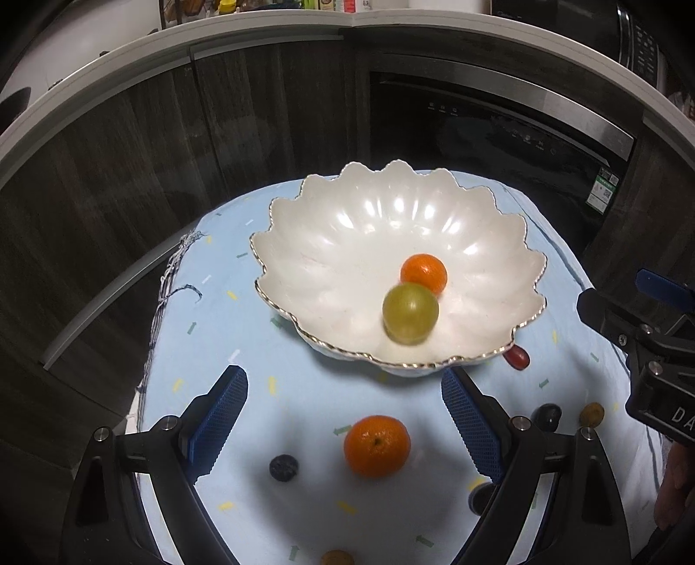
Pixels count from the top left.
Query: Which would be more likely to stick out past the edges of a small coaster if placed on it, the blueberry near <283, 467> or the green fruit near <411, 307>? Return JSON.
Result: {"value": "the green fruit"}
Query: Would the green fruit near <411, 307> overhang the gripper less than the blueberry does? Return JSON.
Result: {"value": "no"}
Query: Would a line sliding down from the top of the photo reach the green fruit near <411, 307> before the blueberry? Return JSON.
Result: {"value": "yes"}
